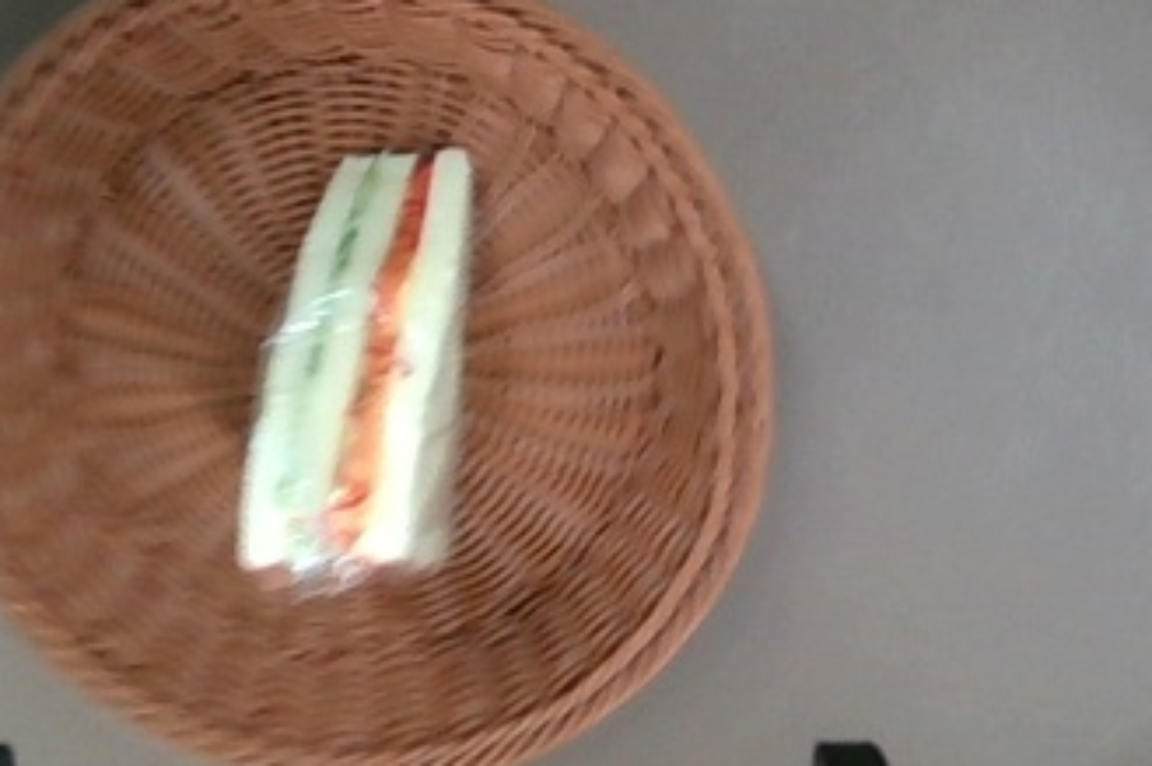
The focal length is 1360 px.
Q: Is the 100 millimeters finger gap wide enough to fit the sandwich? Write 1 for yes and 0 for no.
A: 1
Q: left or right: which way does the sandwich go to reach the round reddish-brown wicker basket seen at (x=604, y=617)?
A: right
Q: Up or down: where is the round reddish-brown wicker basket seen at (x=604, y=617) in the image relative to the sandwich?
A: down
